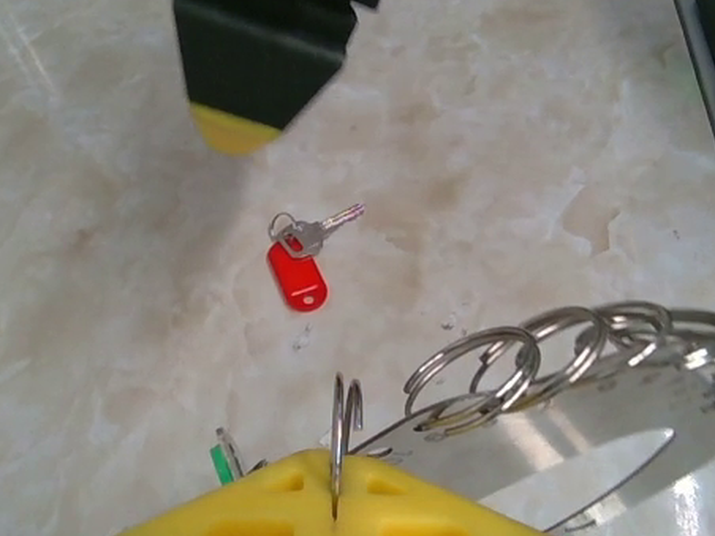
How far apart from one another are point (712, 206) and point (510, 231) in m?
0.107

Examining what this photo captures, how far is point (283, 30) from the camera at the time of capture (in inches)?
7.89

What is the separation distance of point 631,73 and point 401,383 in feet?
0.856

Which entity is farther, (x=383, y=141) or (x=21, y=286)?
(x=383, y=141)

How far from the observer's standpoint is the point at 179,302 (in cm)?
32.6

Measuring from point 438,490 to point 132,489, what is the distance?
0.755 ft

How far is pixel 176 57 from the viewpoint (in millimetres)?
456

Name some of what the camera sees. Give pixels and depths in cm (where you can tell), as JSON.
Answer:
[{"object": "green key", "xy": [220, 460], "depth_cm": 27.4}, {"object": "keyring", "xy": [595, 421]}]

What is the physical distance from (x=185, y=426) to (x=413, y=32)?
1.037ft

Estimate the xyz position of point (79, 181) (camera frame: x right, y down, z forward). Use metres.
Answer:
(-0.177, -0.055, 0.387)

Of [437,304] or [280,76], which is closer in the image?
[280,76]

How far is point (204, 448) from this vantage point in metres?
0.279

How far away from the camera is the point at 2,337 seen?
322mm

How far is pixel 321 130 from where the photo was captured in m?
0.395

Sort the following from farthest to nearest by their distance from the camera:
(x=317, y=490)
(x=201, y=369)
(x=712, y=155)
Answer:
(x=712, y=155) > (x=201, y=369) > (x=317, y=490)

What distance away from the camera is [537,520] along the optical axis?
0.251 m

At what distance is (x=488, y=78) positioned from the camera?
410 millimetres

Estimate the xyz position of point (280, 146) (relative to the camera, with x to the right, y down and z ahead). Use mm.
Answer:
(-48, -77, 389)
